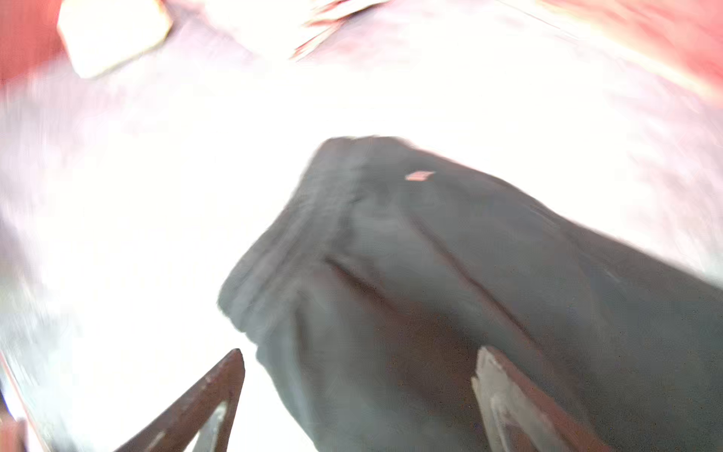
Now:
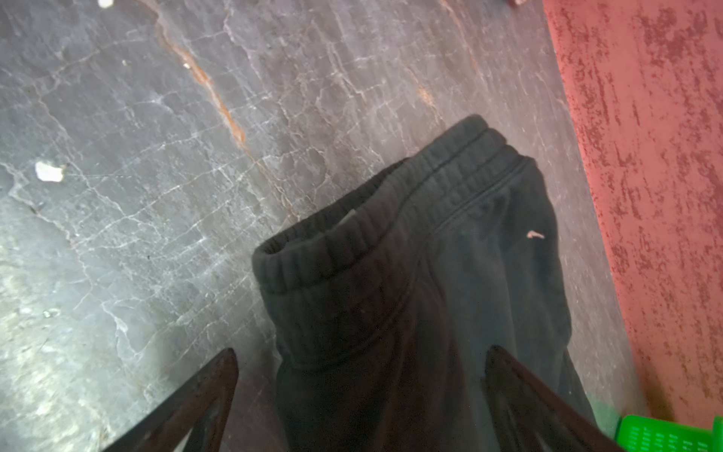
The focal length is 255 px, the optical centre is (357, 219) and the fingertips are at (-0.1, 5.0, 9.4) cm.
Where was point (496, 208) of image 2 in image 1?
[365, 185]
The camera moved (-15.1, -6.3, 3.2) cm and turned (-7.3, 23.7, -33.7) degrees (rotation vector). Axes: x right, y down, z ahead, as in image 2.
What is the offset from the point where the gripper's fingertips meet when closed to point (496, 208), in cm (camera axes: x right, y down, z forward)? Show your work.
Match in image 1: (365, 185)
Lens distortion: small
Without the rotation = (365, 185) rotated by (7.3, -23.7, 33.7) degrees = (290, 129)
Disparity in x = 290 - 496 = -206 px
Pixels from centre = 290 - 357 = -67 px
Depth = (focal length · move right - pixels from centre · move ahead) / disparity = (255 · (-15.1) - (-67) · 3.2) / (-206) = (-3850.5 - (-214.4)) / (-206) = -3636.1 / (-206) = 17.7 cm
Right of the camera = (x - centre x) · depth / focal length = (496 - 357) · 17.7 / 255 = 9.6 cm
Down from the camera = (y - centre y) · depth / focal length = (208 - 219) · 17.7 / 255 = -0.8 cm
From the fingertips = (right, down, depth) - fingertips = (9.6, -0.8, 17.7) - (-0.1, 5.0, 9.4) = (9.7, -5.8, 8.3) cm
Between the fingers? no
